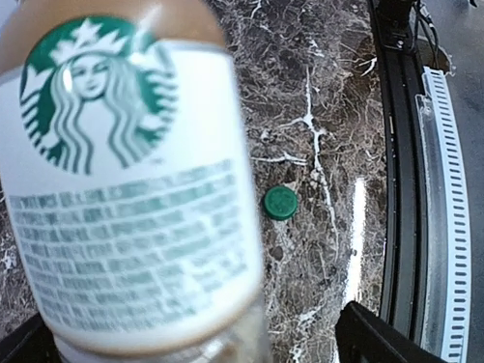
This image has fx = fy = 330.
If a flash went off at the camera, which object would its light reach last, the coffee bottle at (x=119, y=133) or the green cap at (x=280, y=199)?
the green cap
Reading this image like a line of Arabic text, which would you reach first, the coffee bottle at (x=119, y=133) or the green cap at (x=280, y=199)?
the green cap
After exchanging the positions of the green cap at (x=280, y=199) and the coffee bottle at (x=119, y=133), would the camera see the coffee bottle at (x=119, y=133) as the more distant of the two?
yes
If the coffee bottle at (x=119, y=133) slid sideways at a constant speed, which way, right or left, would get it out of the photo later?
right
